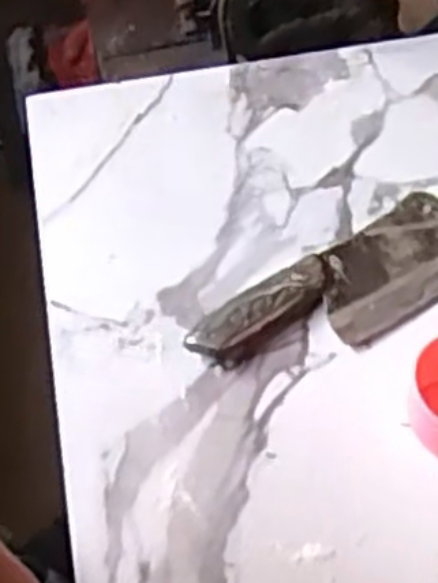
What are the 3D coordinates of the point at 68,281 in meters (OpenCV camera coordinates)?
(-0.119, -0.008, 0.755)

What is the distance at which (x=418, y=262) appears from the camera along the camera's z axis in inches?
30.20

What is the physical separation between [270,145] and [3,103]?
0.89 m

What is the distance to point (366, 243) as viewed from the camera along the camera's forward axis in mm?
773

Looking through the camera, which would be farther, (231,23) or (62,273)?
(231,23)

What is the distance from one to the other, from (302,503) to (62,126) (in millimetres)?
374

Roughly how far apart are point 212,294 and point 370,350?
0.12 meters

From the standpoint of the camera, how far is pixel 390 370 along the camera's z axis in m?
0.73

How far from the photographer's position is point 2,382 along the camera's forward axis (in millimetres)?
1932

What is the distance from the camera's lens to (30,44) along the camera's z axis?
1772mm

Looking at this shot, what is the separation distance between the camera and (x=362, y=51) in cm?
88.4

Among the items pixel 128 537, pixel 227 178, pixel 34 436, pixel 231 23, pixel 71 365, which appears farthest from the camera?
pixel 34 436

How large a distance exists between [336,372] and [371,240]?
0.372 ft

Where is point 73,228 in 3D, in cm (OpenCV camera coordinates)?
(-11.9, -5.1, 77.8)

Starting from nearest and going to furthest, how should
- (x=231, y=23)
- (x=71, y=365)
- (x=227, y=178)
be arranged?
(x=71, y=365)
(x=227, y=178)
(x=231, y=23)

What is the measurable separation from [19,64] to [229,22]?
0.99 meters

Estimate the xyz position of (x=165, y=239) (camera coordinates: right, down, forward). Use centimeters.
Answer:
(-4.3, -4.2, 77.4)

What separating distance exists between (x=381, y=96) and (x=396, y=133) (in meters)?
0.05

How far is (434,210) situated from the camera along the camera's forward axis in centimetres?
79.3

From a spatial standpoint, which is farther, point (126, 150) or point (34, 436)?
point (34, 436)

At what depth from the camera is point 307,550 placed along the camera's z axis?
2.149 feet

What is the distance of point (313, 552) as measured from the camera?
0.65 meters

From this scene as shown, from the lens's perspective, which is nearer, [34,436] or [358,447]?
[358,447]
